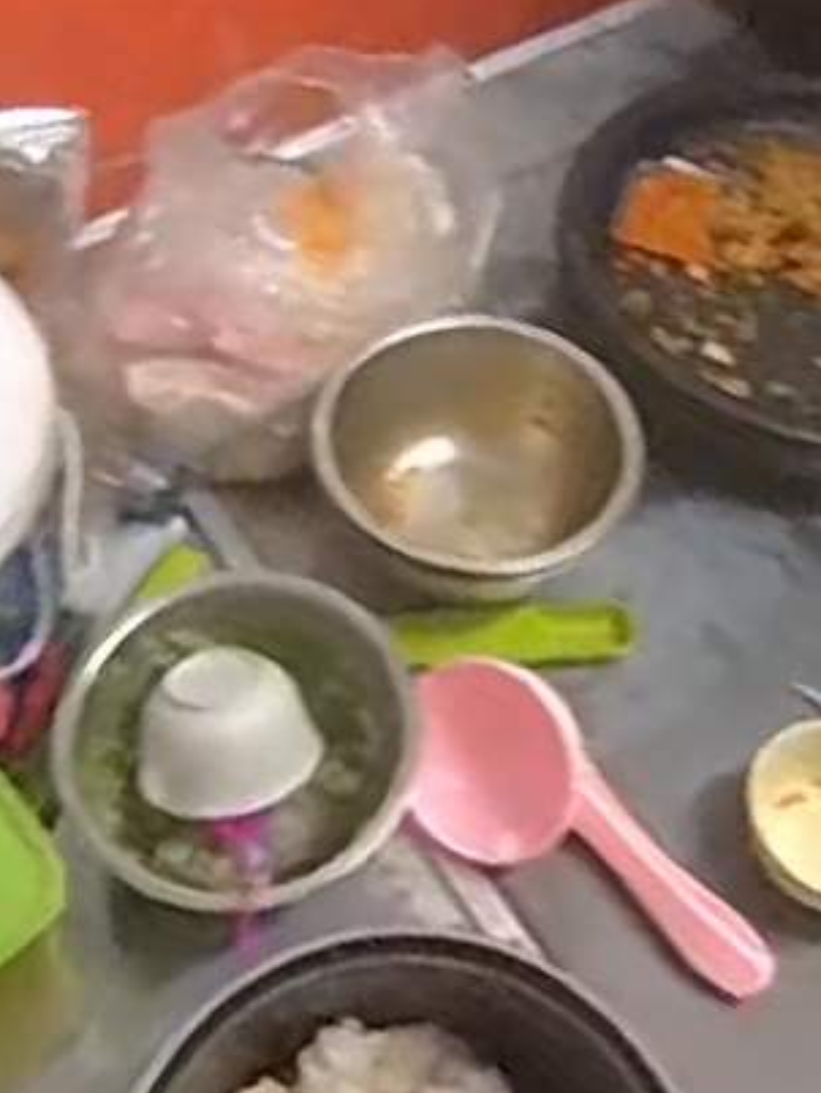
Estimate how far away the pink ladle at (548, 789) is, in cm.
75.2
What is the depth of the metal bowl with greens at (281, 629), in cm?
79.1
